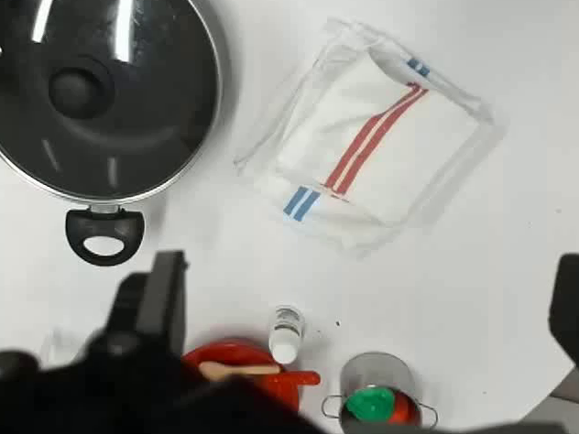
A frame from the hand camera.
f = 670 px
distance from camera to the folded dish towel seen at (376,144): 68.5 cm
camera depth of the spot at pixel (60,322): 85.8 cm
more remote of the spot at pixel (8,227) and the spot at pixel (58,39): The spot at pixel (8,227)
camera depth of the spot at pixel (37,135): 69.6 cm
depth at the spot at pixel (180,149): 68.1 cm
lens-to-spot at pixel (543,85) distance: 69.4 cm
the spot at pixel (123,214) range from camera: 70.8 cm
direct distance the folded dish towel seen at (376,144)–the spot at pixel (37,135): 35.6 cm
